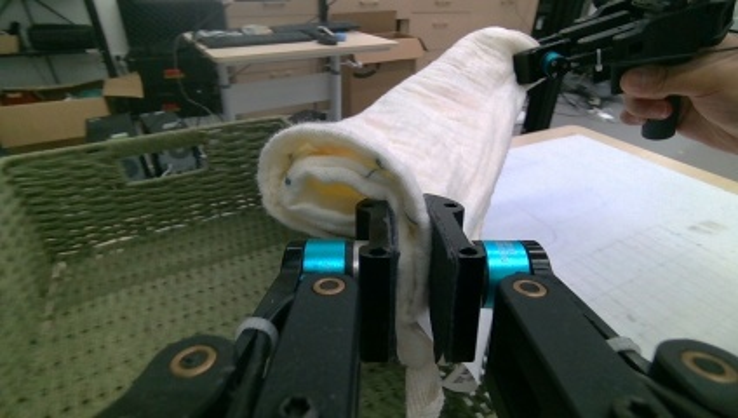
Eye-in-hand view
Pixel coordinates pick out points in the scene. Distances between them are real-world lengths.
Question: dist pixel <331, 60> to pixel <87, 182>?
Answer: 1.79 meters

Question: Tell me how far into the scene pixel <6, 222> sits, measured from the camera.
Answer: 0.30 meters

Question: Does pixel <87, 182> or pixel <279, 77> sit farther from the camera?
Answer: pixel <279, 77>

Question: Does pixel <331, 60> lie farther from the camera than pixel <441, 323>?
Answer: yes

